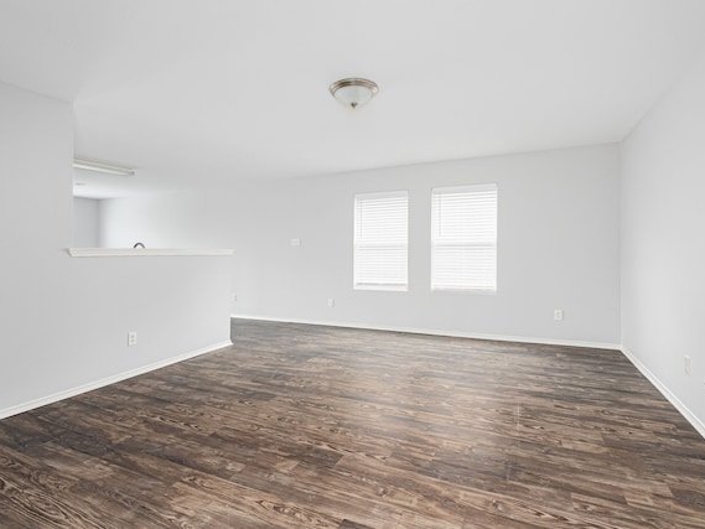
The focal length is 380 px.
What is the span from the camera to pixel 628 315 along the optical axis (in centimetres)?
415

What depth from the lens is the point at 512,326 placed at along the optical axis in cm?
495

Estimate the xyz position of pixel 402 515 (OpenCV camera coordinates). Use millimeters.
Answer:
(209, 1061, 1589)

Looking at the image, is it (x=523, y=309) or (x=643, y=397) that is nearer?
(x=643, y=397)

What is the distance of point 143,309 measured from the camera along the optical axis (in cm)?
364

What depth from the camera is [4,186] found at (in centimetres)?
272

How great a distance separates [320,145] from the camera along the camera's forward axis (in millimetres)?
4542

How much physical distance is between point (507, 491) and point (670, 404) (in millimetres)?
1963

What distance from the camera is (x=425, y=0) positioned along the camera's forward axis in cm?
193

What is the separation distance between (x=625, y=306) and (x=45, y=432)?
543 centimetres

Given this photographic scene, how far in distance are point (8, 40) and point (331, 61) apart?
6.37ft

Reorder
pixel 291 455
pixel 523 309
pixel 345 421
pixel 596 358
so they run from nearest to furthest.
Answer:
1. pixel 291 455
2. pixel 345 421
3. pixel 596 358
4. pixel 523 309

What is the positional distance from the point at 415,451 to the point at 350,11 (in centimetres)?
245

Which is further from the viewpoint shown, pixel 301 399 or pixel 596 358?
pixel 596 358

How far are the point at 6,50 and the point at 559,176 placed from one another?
17.3 feet

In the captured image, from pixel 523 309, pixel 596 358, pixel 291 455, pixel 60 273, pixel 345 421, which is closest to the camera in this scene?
pixel 291 455

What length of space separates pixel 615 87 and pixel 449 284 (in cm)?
302

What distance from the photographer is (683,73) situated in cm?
268

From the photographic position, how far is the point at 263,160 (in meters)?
5.29

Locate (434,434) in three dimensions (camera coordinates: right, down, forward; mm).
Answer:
(510, 1060, 2352)

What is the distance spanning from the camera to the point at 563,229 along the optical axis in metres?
4.68

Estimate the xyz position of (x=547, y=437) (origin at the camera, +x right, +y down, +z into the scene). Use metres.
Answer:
(1.18, 1.05, 2.28)

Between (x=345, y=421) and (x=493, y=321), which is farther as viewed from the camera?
(x=493, y=321)
